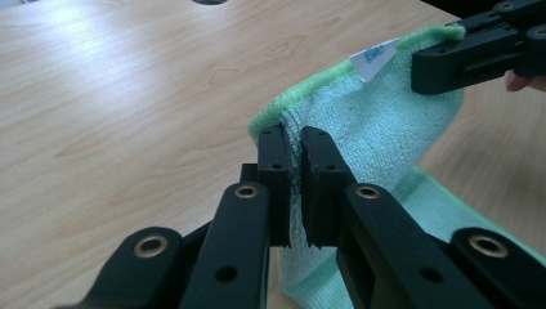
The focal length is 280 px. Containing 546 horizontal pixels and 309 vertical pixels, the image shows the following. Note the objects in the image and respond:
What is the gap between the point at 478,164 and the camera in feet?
0.735

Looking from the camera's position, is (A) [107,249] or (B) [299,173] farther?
(A) [107,249]

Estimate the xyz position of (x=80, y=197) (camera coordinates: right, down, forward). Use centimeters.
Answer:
(-11.7, 2.6, 16.9)

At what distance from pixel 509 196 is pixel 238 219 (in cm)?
23.5

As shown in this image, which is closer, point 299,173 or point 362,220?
point 362,220

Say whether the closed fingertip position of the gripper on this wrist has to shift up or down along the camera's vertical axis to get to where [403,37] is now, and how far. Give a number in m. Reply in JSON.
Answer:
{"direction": "up", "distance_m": 0.049}

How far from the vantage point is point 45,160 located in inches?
7.16

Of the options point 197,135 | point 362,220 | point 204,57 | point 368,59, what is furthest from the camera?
point 204,57

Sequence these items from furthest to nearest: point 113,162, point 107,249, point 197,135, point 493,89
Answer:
1. point 493,89
2. point 197,135
3. point 113,162
4. point 107,249

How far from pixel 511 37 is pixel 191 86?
21.1 centimetres

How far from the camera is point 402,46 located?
0.418 feet

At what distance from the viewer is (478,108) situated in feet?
0.877

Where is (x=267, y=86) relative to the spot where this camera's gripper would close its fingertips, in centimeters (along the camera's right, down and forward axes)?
(-1.0, -5.6, 14.3)

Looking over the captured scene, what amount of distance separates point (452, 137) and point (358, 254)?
0.218m

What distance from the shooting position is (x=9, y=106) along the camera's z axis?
20.5cm

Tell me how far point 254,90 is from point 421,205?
0.159 meters

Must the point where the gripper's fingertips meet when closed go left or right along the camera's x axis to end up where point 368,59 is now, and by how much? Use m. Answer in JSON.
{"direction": "right", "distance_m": 0.036}

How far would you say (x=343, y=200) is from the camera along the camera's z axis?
0.074 metres

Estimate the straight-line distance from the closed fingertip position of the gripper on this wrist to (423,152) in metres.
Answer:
0.077

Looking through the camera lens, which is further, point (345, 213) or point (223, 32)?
point (223, 32)

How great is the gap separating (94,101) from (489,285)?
0.833 ft

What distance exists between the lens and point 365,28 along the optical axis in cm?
33.6

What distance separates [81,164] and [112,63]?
10.9 centimetres

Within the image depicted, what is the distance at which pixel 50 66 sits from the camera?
236mm

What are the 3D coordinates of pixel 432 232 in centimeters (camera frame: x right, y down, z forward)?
(10.3, 5.0, 17.9)

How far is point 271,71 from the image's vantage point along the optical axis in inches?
10.39

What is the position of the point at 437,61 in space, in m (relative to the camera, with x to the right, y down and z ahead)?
(0.071, -0.040, 0.120)
